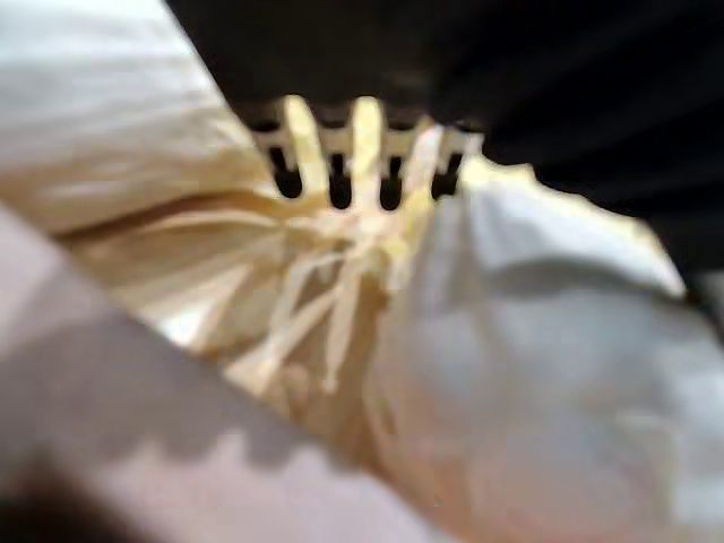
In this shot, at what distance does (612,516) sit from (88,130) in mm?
222

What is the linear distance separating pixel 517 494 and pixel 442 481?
1.9 cm

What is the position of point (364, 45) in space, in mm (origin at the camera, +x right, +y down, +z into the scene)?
(-1, -39, 56)

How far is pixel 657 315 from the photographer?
0.289 ft

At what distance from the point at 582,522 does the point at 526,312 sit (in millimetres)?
48

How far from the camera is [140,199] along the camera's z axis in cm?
17.0

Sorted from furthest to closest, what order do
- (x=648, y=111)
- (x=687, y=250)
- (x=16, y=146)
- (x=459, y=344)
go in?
(x=16, y=146) > (x=459, y=344) > (x=687, y=250) > (x=648, y=111)

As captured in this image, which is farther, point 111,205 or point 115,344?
point 111,205

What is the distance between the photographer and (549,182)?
7.3 centimetres

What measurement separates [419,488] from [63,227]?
0.182 meters

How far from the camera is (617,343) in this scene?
85 mm

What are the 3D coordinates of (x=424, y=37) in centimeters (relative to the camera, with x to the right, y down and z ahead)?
(0.8, -3.6, 5.1)

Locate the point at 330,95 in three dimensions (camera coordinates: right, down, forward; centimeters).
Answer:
(-0.9, -3.9, 7.2)

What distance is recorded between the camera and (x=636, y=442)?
2.95 inches

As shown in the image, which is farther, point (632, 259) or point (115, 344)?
point (632, 259)

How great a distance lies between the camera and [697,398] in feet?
0.250

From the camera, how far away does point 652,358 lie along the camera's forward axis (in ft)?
0.270

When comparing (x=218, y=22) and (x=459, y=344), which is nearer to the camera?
(x=218, y=22)

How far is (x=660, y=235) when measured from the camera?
0.066 meters

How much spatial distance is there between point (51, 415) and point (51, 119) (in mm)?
132

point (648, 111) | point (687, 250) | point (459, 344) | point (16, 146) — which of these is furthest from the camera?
point (16, 146)

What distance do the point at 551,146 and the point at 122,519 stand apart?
0.113 metres

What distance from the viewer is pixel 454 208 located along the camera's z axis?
13.1 cm
